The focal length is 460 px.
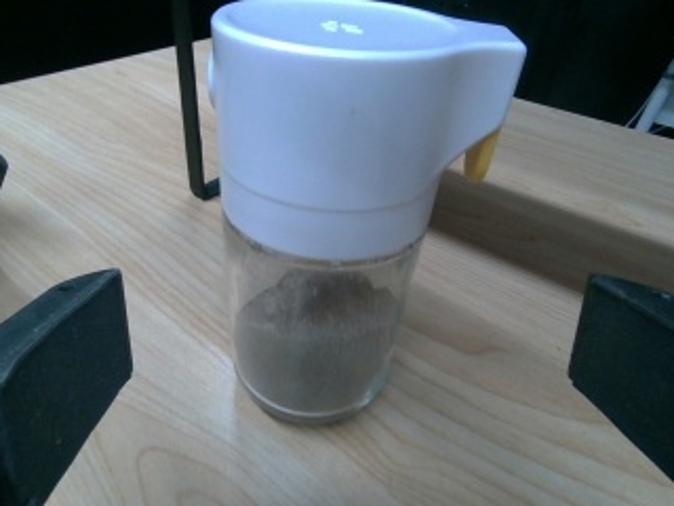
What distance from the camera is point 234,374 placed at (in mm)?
189

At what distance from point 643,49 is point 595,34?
0.160 meters

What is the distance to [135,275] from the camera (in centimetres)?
22.8

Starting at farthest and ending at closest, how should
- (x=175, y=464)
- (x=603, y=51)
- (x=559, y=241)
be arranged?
(x=603, y=51), (x=559, y=241), (x=175, y=464)

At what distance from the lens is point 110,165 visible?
0.307m

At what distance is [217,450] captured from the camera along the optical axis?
16.4 centimetres

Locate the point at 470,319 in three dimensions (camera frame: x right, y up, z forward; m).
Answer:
(0.064, -0.032, 0.225)

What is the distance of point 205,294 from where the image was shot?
223 mm

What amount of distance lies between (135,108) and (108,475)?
319mm

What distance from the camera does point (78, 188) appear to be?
0.926 ft

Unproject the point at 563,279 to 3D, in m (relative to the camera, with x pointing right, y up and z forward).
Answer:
(0.121, -0.014, 0.253)

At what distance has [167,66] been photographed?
46.2 cm

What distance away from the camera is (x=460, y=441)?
0.176 meters

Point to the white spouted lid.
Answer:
(325, 211)

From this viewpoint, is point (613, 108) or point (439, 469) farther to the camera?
point (613, 108)

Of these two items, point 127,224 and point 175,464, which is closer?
point 175,464

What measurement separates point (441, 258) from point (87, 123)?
11.57 inches

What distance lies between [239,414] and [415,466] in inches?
2.69
